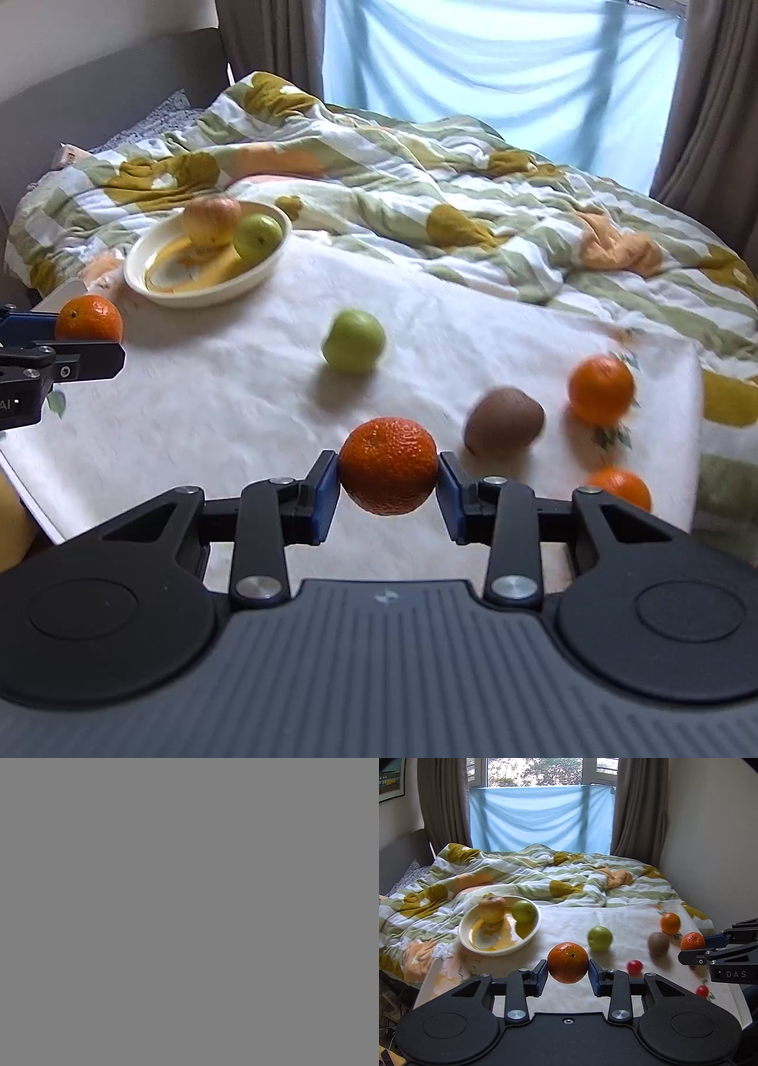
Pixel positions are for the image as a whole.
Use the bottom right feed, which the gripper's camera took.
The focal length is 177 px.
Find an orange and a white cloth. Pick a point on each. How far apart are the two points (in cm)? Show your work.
Orange: pixel (568, 962), depth ~ 13.3 cm
White cloth: pixel (628, 921), depth ~ 43.6 cm
Offset across the image ~ 15.7 cm
Depth offset = 43.6 - 13.3 = 30.3 cm
Straight-line distance = sqrt(offset across the image**2 + depth offset**2) = sqrt(15.7**2 + 30.3**2) = 34.1 cm
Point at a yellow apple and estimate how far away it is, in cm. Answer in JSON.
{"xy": [492, 909], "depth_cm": 36.4}
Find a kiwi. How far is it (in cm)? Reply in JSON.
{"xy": [658, 943], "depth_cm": 33.4}
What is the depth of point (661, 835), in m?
1.18
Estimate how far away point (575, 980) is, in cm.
13.9
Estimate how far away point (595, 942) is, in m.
0.34
